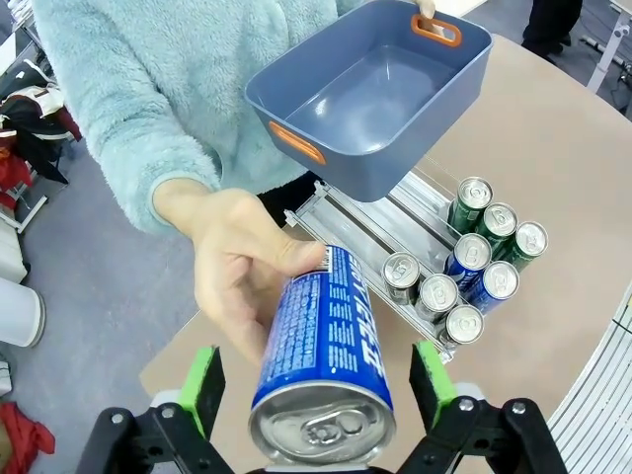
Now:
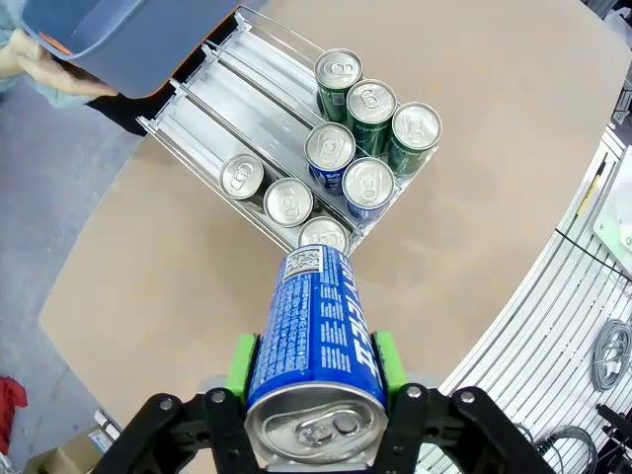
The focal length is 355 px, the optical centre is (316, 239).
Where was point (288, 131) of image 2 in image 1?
[416, 237]
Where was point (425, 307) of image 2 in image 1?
[519, 382]
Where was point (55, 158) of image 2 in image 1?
[128, 227]
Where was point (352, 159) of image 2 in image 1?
[489, 262]
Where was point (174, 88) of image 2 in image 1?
[315, 189]
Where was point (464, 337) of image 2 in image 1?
[548, 405]
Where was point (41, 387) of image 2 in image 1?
[77, 441]
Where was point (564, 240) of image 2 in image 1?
[618, 327]
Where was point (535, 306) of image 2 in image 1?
[595, 384]
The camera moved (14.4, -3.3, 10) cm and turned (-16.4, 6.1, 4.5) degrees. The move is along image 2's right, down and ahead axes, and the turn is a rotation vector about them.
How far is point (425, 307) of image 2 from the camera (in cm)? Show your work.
In image 1: (519, 382)
Lens distortion: too large to triangulate
Estimated depth ≈ 46.4 cm
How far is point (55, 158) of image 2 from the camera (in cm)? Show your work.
In image 1: (128, 227)
Lens distortion: too large to triangulate
Estimated depth ≈ 153.5 cm
